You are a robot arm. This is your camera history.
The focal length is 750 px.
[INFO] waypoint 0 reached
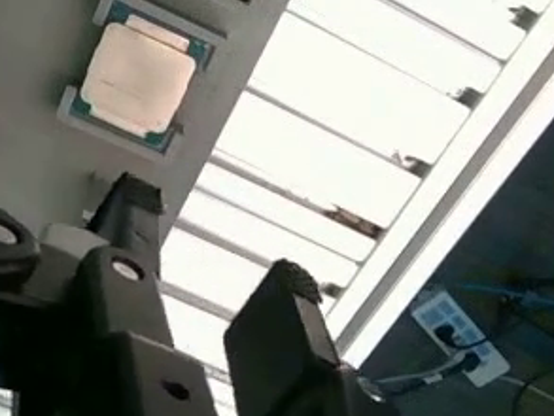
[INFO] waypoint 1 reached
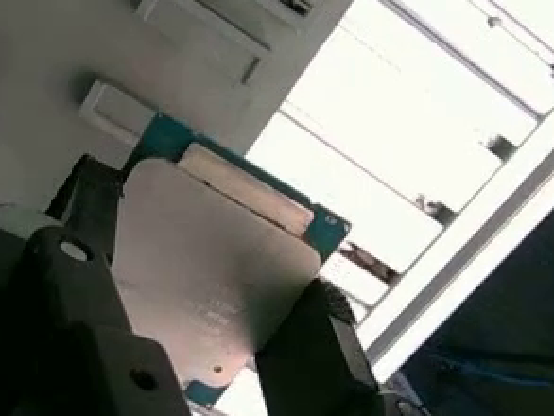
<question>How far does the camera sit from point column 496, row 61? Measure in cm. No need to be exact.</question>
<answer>36</answer>
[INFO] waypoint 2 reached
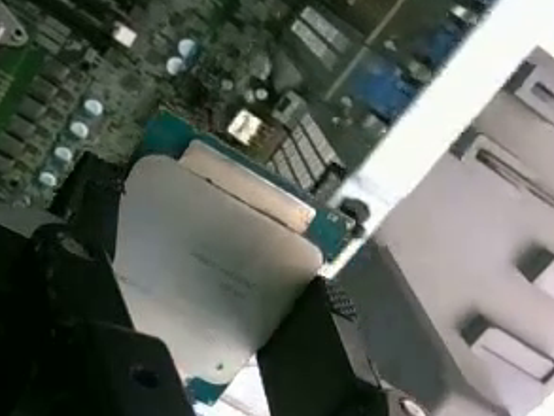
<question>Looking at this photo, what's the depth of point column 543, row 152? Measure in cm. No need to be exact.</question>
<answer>40</answer>
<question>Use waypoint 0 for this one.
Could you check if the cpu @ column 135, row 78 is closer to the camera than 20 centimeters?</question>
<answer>no</answer>
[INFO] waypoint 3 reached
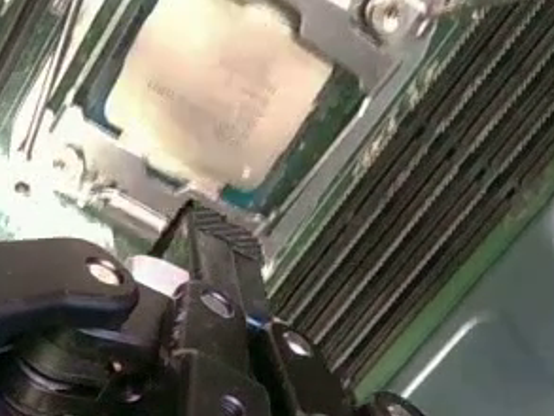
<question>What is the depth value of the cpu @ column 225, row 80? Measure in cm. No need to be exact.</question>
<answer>18</answer>
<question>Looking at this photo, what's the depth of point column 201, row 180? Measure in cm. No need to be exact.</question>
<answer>19</answer>
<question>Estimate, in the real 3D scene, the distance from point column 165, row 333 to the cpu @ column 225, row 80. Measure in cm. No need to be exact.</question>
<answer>8</answer>
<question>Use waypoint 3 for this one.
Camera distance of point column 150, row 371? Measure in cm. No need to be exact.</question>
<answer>11</answer>
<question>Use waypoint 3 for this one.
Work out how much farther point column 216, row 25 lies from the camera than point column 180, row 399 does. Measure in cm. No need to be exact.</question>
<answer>9</answer>
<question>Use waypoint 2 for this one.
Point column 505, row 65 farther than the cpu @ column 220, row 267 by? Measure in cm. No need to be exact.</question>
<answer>6</answer>
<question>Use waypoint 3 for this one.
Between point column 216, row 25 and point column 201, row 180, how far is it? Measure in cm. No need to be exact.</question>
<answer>4</answer>
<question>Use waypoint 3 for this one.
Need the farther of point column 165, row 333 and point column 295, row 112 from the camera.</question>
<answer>point column 295, row 112</answer>
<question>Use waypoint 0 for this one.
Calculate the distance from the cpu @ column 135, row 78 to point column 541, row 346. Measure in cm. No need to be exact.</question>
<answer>126</answer>
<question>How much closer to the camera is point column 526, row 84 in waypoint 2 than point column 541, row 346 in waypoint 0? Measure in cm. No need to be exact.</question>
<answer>106</answer>
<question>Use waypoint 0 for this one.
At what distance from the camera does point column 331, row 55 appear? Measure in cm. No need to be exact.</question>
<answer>36</answer>
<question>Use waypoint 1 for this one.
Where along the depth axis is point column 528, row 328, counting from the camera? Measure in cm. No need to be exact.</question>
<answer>138</answer>
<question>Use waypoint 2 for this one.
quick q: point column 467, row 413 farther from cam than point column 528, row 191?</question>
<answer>no</answer>
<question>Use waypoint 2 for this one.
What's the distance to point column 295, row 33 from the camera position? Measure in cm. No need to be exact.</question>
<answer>32</answer>
